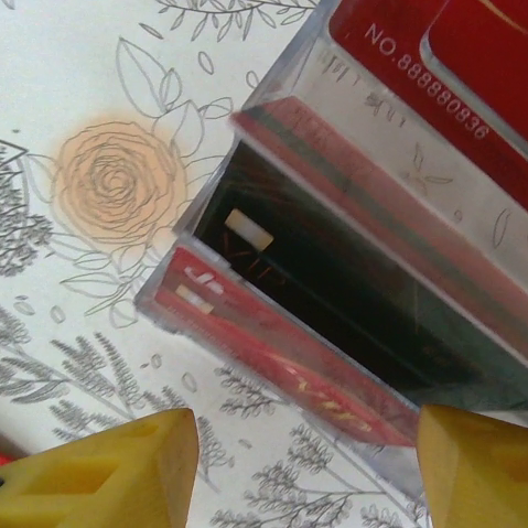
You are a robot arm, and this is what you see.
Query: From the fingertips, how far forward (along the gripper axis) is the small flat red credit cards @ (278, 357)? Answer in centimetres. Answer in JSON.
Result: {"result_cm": 2.9}
